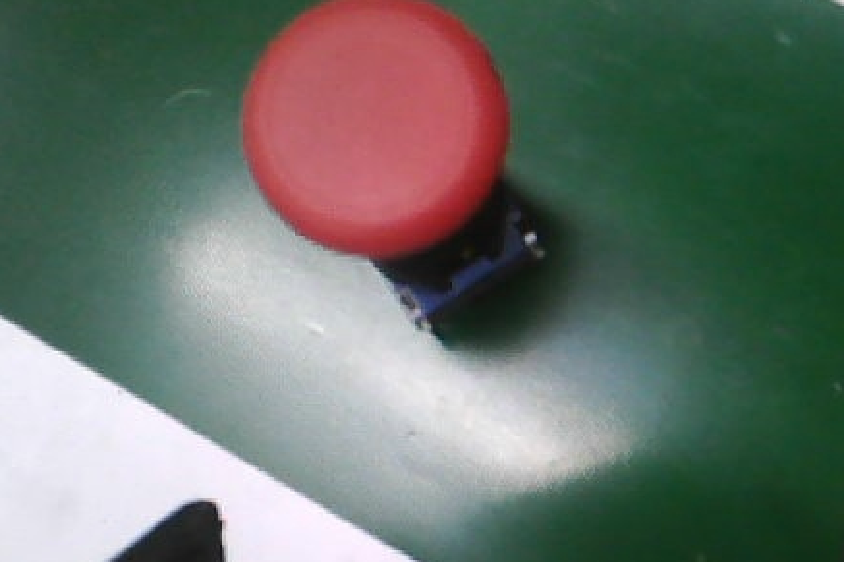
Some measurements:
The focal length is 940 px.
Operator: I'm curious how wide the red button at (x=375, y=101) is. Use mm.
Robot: Approx. 37 mm
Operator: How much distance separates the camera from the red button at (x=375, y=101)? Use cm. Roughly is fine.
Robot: Approx. 13 cm
